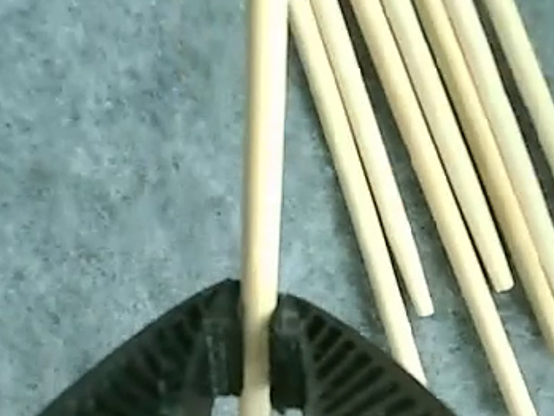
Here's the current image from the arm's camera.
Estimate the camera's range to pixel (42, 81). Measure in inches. about 6 in
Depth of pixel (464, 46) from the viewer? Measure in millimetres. about 154 mm
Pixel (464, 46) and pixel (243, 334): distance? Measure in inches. about 3 in
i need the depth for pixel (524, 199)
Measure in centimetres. about 16 cm
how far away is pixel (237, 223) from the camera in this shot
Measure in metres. about 0.16 m
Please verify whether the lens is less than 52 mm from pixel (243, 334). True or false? false
